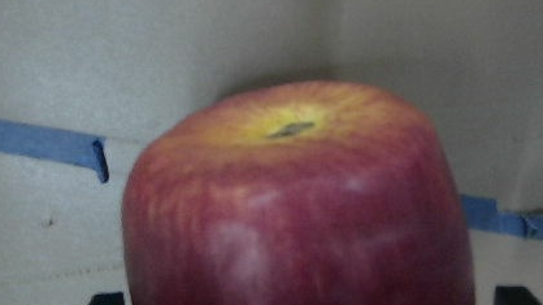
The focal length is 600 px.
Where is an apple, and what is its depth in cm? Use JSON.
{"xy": [298, 240], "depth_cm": 11.1}
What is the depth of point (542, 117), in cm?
15.9
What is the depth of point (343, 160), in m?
0.12
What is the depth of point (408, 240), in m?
0.12
